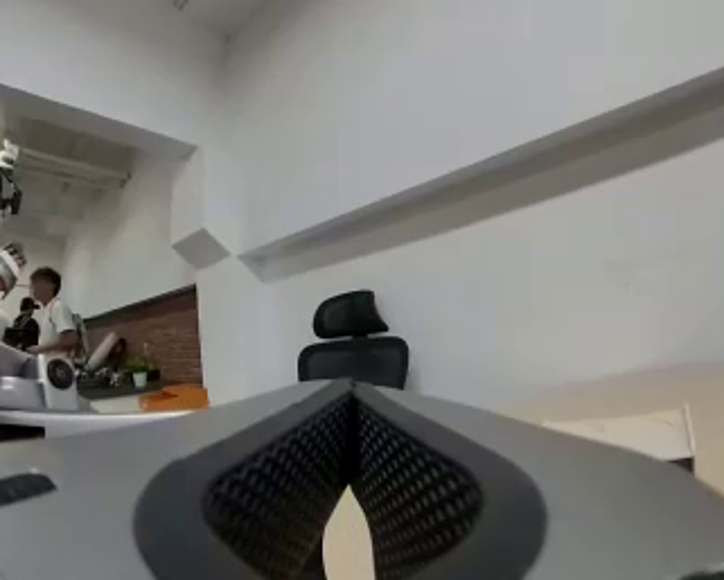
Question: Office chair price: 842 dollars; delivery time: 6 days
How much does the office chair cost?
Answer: 842 dollars

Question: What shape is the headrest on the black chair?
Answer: It's a wide, curved pad with rounded corners.

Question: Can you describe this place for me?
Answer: It's an indoor space with tall white walls and a long ledge running along one of them. A black chair with a headrest stands near the middle, behind dark gripper parts in the foreground. On the left, there are people, some white equipment, a plant and a brick wall.

Question: If I drew a straight line from the surface at (605, 152) to the spot seen at (623, 432), how long would it be, in centimeters? Just the number.
Answer: 82.4

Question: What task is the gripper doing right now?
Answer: No clear task is visible, as the gripper doesn't seem to be holding anything.

Question: Depth of the spot seen at (623, 432) from the viewer, in centimeters? Just the number.
Answer: 45.1

Question: Checking: how far is the surface at (316, 319) from the surface at (648, 16), in centimeters? Just the number.
Answer: 157.6

